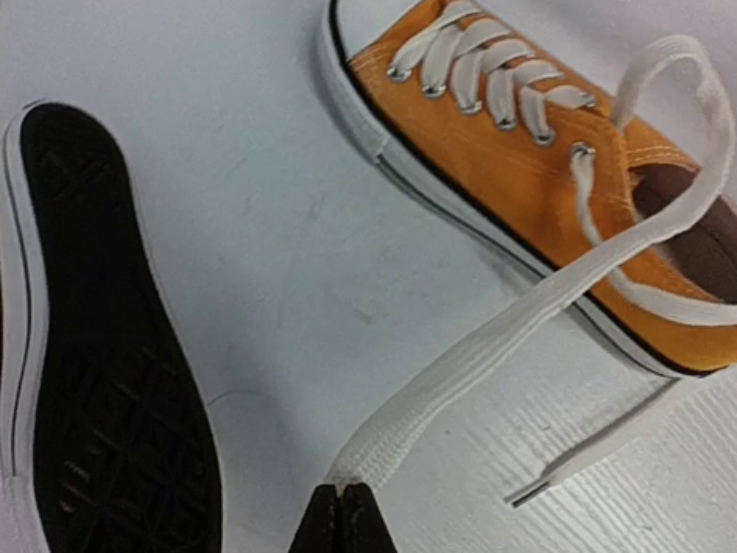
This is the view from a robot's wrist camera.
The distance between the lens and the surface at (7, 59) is 28 cm.
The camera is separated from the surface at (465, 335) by 22 cm.
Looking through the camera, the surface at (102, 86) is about 27 cm away.
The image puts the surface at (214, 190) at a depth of 25 cm.
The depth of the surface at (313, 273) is 23 cm.
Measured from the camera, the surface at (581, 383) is 21 cm away.
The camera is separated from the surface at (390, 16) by 21 cm.
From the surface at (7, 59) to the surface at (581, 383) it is 39 cm.
